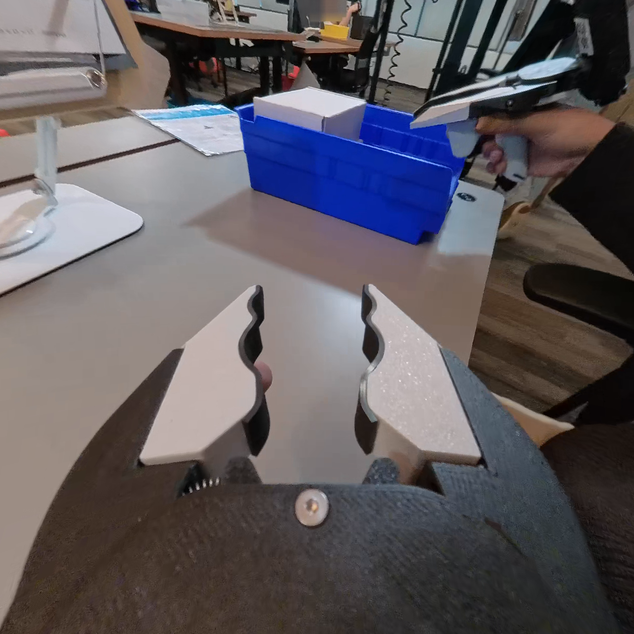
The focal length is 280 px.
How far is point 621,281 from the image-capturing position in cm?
27.6

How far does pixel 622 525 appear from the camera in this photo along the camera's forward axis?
6.56 inches

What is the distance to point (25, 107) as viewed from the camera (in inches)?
8.04

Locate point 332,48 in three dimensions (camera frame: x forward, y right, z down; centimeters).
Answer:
(269.7, 15.2, -259.2)

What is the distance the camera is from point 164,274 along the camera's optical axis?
0.285 meters

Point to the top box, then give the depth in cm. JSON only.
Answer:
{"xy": [308, 111], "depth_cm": 34.9}

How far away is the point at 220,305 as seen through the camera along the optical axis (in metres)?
0.266

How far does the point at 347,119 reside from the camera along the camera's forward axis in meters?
0.404

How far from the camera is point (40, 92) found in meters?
0.200

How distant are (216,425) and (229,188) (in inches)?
17.22

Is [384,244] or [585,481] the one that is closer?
[585,481]

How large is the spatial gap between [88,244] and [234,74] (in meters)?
5.966

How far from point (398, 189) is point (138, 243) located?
11.98 inches

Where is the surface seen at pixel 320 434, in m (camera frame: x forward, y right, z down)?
(0.196, 0.002, 0.081)

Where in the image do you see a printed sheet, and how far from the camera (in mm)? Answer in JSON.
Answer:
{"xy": [195, 126], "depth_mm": 598}

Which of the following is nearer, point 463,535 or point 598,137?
point 463,535

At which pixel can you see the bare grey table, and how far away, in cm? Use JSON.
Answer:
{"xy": [164, 307], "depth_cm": 25.6}

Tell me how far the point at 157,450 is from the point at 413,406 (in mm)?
62

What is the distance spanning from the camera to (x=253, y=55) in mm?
2138

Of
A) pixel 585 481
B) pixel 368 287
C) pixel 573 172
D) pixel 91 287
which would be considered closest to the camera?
pixel 368 287
